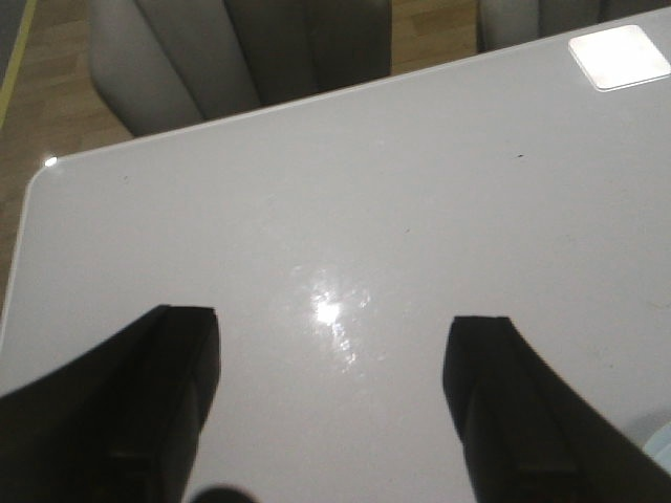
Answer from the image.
**Question:** Which is nearer in depth, pixel column 602, row 83 or pixel column 518, row 43?
**Answer:** Pixel column 602, row 83 is nearer.

**Question:** Which is nearer in depth, pixel column 137, row 218 or pixel column 154, row 328?
**Answer:** Pixel column 154, row 328 is nearer.

**Question:** Which is nearer in depth, pixel column 423, row 241 or pixel column 210, row 147?
**Answer:** Pixel column 423, row 241 is nearer.

**Question:** distance from camera to pixel column 293, row 257? No need to be exact.
**Answer:** About 571 millimetres from the camera.

